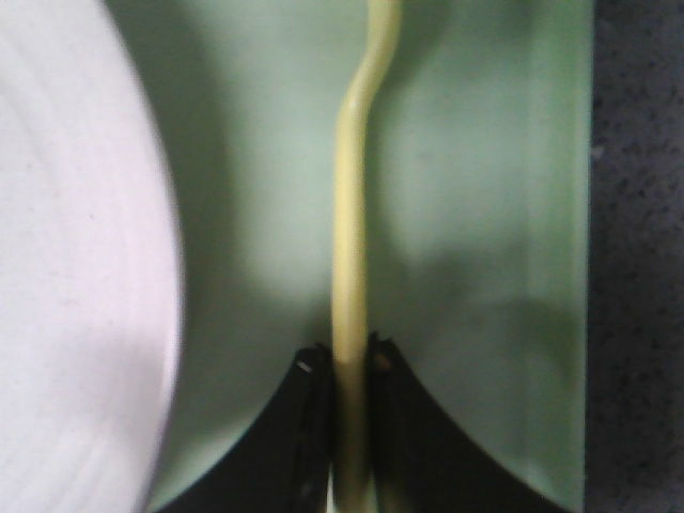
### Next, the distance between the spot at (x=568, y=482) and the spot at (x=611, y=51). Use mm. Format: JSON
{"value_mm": 94}

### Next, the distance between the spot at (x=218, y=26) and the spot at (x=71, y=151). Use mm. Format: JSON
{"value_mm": 43}

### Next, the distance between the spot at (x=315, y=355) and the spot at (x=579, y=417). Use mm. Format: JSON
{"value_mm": 59}

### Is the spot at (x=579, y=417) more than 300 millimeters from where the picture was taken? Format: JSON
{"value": false}

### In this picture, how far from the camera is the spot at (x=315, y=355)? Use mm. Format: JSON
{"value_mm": 108}

